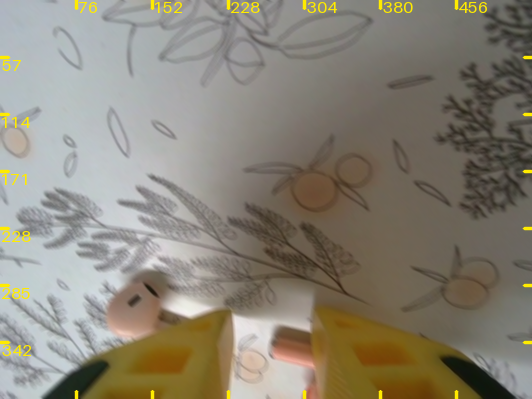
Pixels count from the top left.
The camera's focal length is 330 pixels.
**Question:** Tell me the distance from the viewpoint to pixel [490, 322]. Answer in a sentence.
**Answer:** The depth of pixel [490, 322] is 3 in.

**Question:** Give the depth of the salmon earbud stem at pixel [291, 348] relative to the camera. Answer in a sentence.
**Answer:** The distance between the camera and the salmon earbud stem at pixel [291, 348] comes out to 4 in.

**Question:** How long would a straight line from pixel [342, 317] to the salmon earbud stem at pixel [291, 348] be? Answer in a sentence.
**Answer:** The estimated distance from the salmon earbud stem at pixel [291, 348] to pixel [342, 317] is 1 in.

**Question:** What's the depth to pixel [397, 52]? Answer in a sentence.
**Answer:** In camera coordinates, pixel [397, 52] has a depth of 3 in.

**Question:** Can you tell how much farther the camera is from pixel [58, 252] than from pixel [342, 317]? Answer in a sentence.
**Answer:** From the viewpoint, pixel [58, 252] is farther than pixel [342, 317] by approximately 1 in.

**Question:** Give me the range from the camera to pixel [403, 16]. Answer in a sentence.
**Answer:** Pixel [403, 16] has a depth from the camera of 3 in.

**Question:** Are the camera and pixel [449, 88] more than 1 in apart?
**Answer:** yep

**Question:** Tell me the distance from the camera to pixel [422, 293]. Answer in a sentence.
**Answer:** The distance between the camera and pixel [422, 293] comes out to 3 in.

